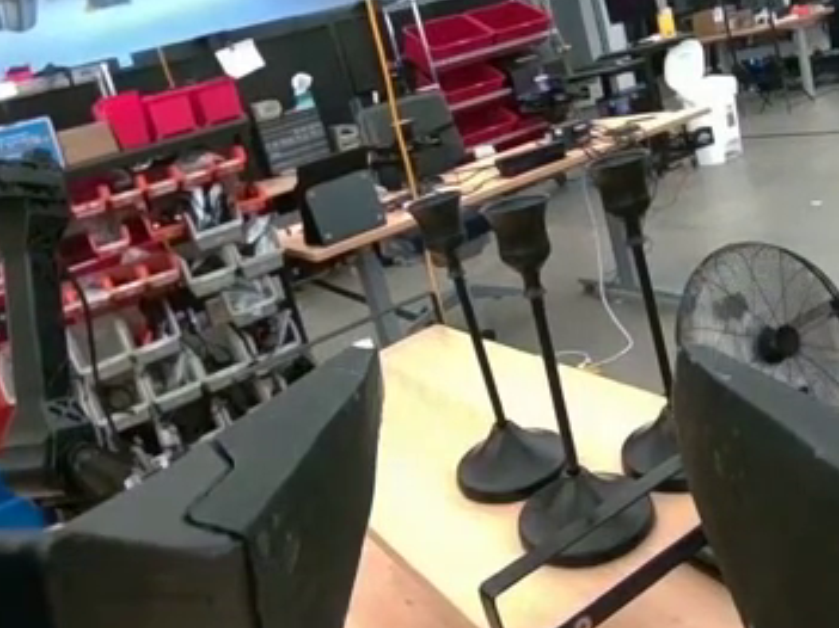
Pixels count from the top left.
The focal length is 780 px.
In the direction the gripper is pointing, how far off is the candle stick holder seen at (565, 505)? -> 9 in
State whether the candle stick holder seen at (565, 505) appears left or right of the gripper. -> right
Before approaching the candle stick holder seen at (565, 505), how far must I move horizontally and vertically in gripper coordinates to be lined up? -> right 2 in, down 8 in
